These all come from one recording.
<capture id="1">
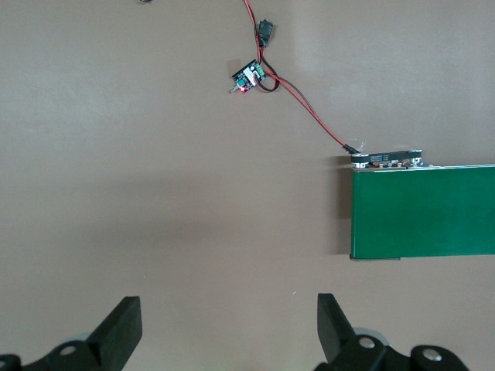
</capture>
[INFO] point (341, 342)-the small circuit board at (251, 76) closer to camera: point (341, 342)
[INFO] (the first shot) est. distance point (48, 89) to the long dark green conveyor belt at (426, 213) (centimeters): 68.3
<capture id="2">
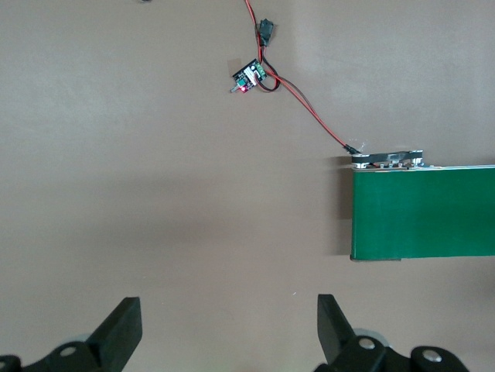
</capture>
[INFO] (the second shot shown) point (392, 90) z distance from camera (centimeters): 50.8
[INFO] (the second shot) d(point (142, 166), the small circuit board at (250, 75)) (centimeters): 25.6
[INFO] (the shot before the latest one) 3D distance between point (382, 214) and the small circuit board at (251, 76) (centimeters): 31.5
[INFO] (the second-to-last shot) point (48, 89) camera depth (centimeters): 53.4
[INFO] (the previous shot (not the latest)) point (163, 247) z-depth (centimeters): 58.9
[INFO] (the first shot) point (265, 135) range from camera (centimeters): 53.5
